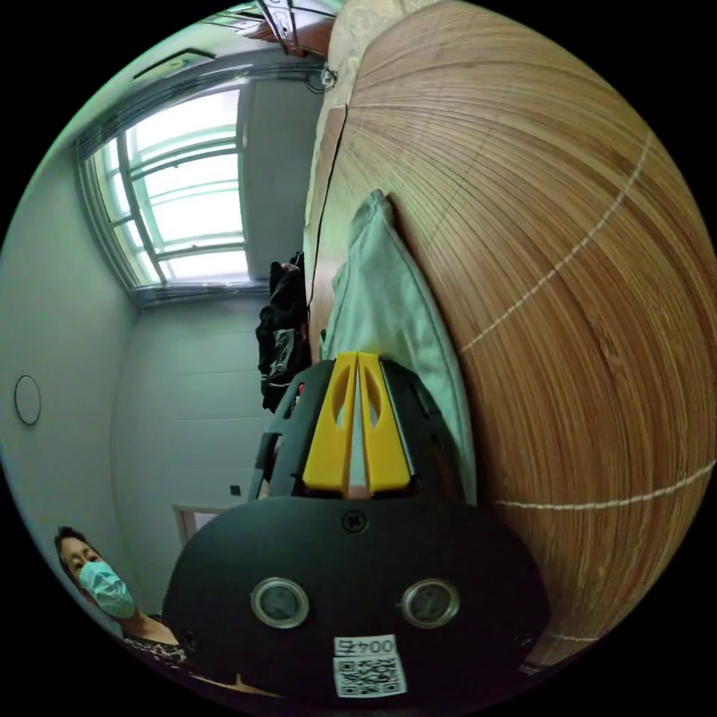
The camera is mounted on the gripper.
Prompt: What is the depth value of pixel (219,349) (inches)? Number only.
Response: 97.3

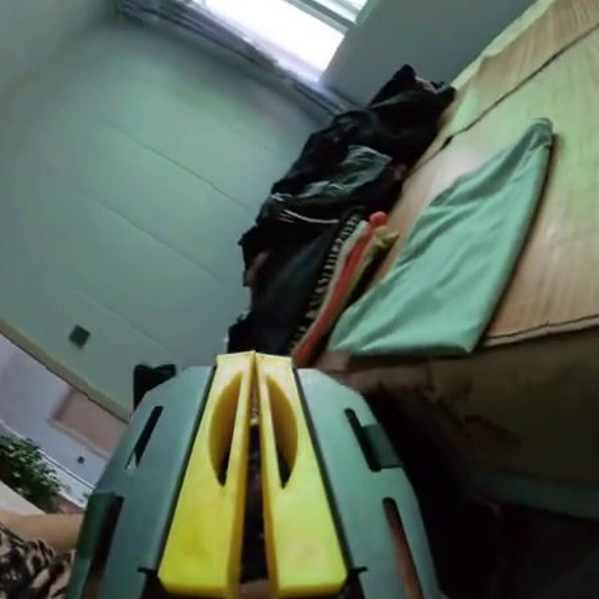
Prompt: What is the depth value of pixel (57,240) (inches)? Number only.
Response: 86.0

